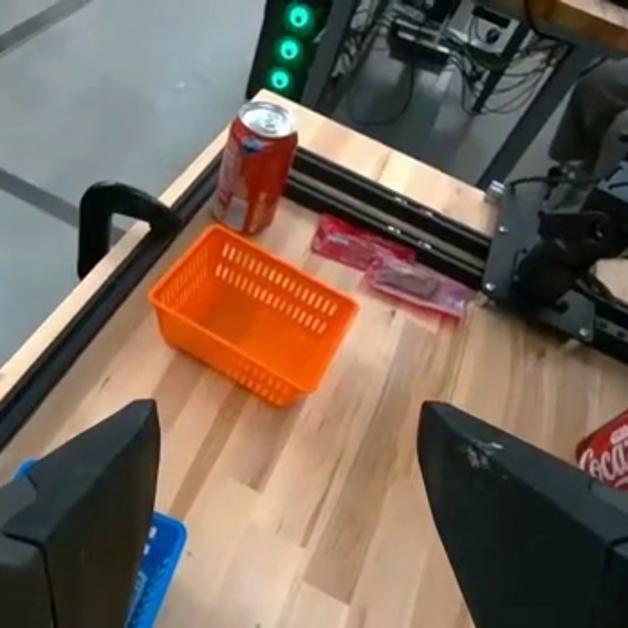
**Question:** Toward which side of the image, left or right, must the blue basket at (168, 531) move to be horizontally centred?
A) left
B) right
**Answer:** B

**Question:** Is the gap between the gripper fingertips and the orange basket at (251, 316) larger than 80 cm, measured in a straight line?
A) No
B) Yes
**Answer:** A

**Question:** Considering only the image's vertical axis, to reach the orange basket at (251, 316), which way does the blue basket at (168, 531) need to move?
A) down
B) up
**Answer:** B

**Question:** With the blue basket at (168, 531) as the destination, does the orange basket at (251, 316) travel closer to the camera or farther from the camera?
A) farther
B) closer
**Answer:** B

